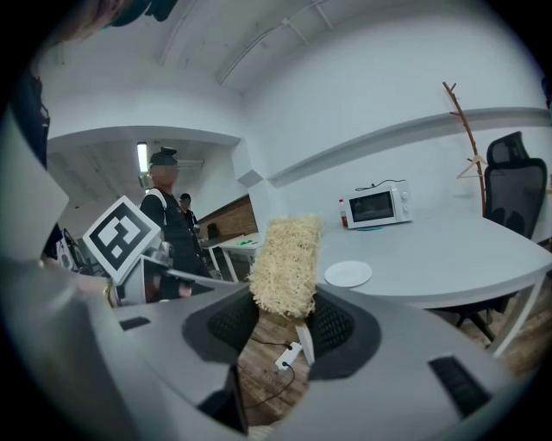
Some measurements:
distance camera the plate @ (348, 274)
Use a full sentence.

The distance between the lens and the plate @ (348, 274) is 371 mm.

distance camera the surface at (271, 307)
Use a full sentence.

The distance between the lens and the surface at (271, 307) is 90 mm.

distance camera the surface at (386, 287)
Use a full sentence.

The distance between the lens and the surface at (386, 287) is 260 mm.

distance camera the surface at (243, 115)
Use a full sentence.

The distance between the lens and the surface at (243, 115) is 1702 mm.

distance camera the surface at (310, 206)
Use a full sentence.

The distance between the lens and the surface at (310, 206) is 1543 mm.

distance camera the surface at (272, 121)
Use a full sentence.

The distance between the lens and the surface at (272, 121) is 1467 mm.

